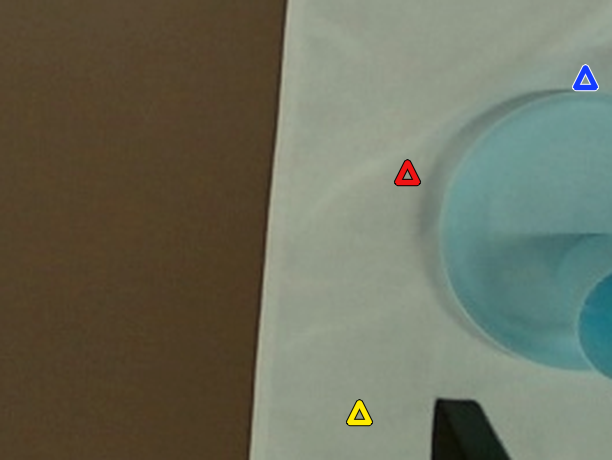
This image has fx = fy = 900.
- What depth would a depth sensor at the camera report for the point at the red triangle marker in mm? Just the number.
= 607
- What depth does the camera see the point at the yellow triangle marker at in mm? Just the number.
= 653
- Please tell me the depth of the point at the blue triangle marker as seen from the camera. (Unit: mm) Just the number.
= 588
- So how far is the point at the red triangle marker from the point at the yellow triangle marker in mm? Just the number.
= 174
